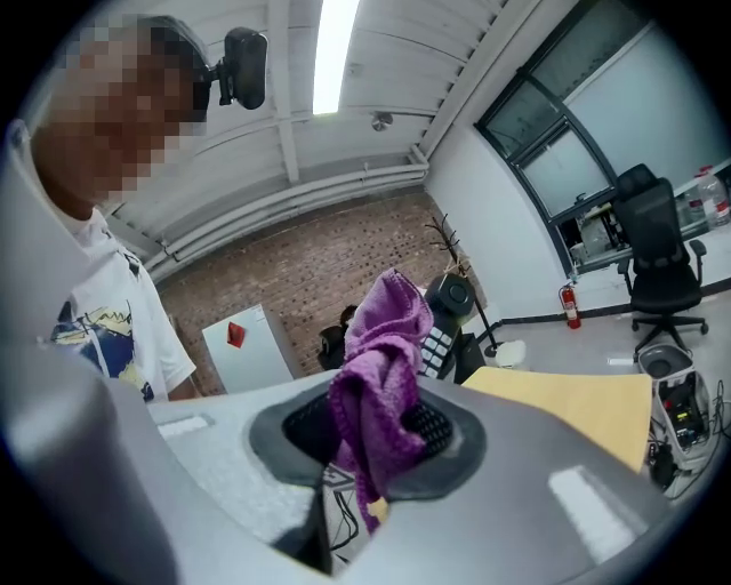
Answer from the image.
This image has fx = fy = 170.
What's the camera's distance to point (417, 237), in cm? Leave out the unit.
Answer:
222.7
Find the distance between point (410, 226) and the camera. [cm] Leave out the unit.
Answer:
224.0
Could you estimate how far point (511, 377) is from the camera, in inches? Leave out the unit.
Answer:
18.7
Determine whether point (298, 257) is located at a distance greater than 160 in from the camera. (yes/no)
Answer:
No
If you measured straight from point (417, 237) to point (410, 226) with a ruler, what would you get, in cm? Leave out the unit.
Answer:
17.3
